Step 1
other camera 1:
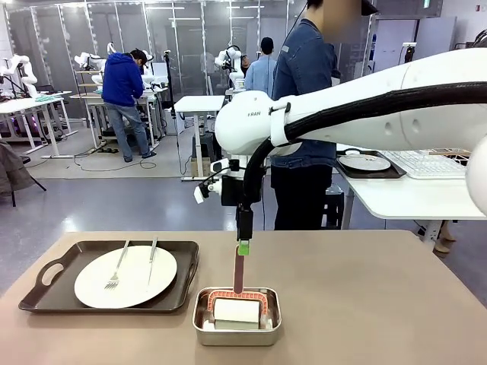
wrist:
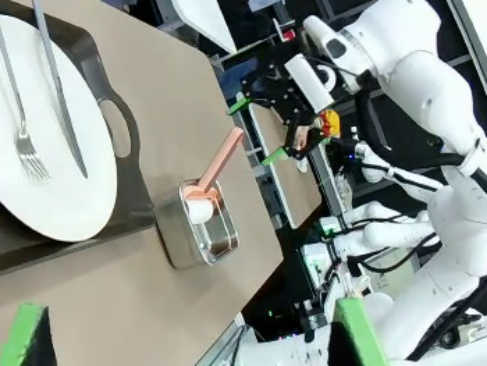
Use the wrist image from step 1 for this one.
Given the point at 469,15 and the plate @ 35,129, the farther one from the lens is the point at 469,15.
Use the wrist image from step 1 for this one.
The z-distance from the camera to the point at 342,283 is 264 cm.
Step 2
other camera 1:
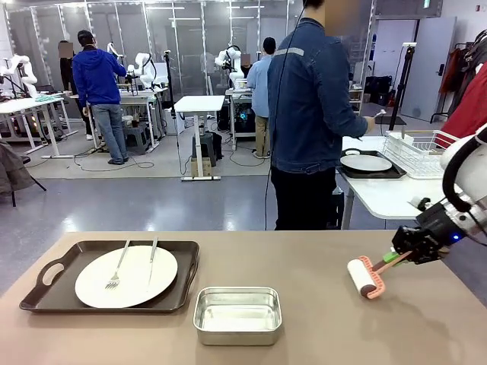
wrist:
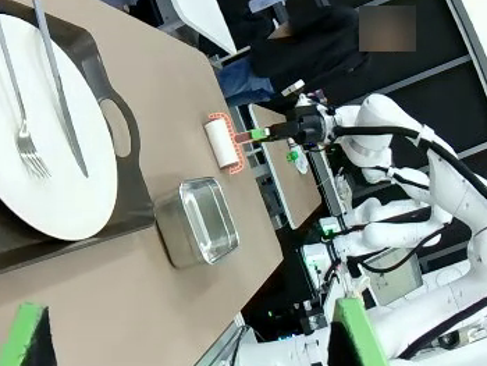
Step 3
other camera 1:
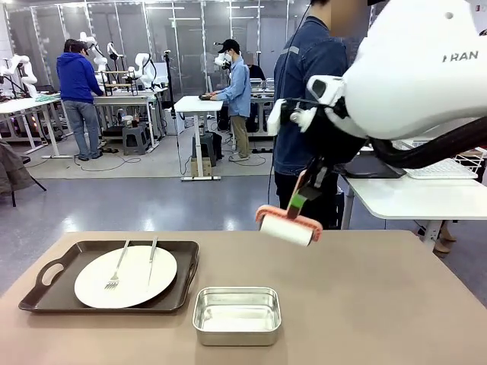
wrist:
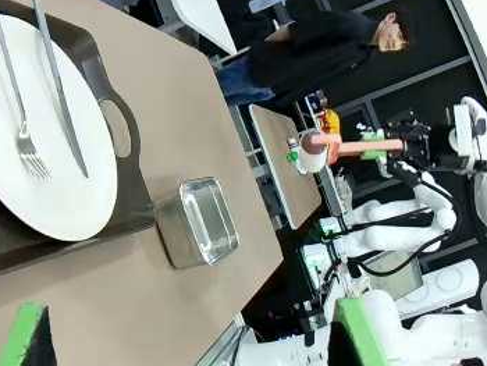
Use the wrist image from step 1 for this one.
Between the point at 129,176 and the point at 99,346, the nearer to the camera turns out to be the point at 99,346.
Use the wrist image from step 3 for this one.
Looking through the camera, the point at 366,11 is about 493 cm away.
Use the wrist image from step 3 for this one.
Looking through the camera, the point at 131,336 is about 55 cm away.
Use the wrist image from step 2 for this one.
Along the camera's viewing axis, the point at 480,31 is 436 cm out.
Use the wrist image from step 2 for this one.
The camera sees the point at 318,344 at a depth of 114 cm.
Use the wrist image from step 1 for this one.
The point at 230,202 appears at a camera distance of 106 cm.
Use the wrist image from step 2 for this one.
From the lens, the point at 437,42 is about 477 cm away.
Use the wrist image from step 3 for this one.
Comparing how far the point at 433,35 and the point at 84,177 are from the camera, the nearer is the point at 84,177.
